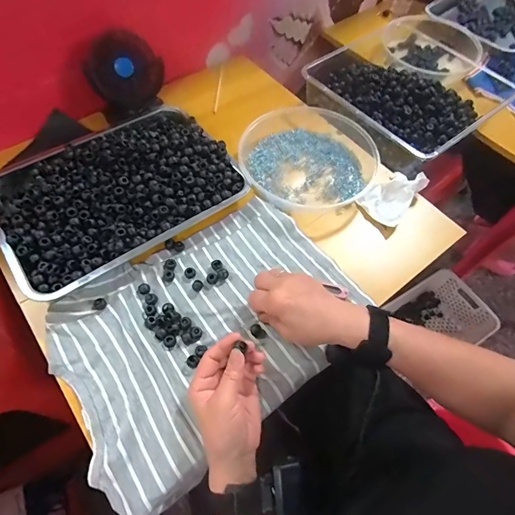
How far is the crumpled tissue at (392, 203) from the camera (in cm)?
56.9
